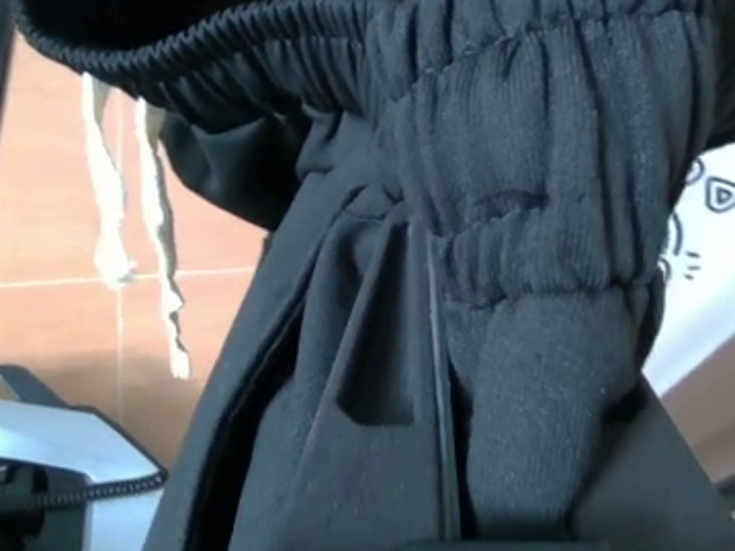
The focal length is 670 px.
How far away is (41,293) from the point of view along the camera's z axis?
4.173 feet

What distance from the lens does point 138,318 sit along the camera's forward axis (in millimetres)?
1306

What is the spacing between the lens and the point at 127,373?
1.258 meters

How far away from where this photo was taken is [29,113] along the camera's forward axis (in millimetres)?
1441

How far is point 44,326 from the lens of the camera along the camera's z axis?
1245 millimetres

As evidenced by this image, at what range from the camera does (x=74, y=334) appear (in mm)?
1255

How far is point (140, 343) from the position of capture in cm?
128.8

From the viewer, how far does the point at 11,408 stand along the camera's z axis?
0.933 m

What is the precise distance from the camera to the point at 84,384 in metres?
1.229
